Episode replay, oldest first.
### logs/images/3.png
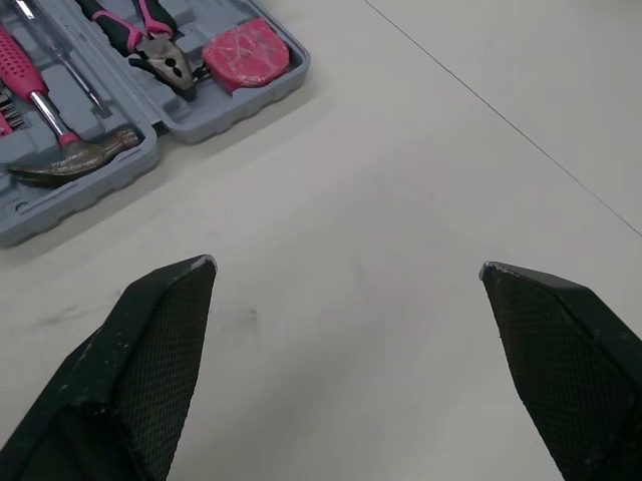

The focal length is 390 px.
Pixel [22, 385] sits 207 millimetres from the camera.
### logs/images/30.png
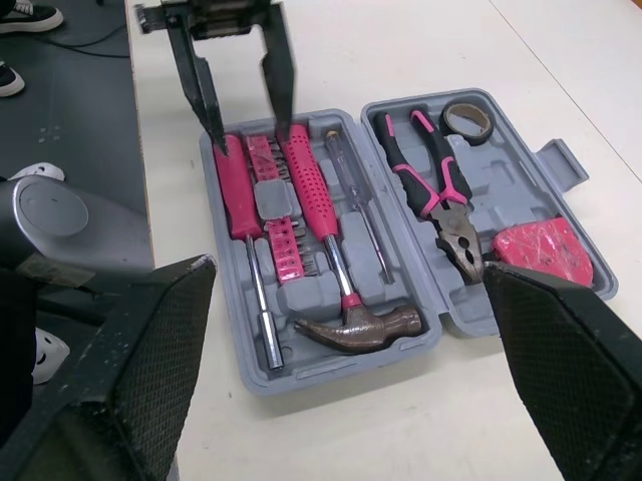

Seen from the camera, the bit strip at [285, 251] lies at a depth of 257 millimetres.
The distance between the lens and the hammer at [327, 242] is 262 millimetres.
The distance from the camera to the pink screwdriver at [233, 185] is 278 millimetres.
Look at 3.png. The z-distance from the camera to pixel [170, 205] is 253 millimetres.
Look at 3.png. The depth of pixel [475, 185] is 288 millimetres.
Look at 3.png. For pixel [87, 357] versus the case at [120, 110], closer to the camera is pixel [87, 357].
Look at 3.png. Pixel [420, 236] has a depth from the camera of 264 millimetres.
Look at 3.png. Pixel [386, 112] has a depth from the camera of 303 millimetres.
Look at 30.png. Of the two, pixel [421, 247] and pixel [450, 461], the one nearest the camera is pixel [450, 461].
